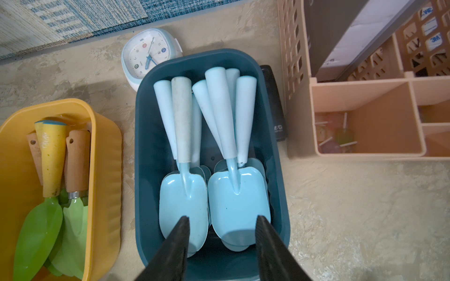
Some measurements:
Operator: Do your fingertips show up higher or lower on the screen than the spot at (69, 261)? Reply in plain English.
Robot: In the frame, the fingertips appear higher than the spot at (69, 261).
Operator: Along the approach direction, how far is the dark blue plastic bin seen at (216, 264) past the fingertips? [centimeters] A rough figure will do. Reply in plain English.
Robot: It's 4 cm.
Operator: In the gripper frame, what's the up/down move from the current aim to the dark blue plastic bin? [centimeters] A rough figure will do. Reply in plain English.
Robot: Just 11 cm down.
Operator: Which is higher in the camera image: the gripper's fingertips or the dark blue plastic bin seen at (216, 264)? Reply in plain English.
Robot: The gripper's fingertips are higher in the camera image.
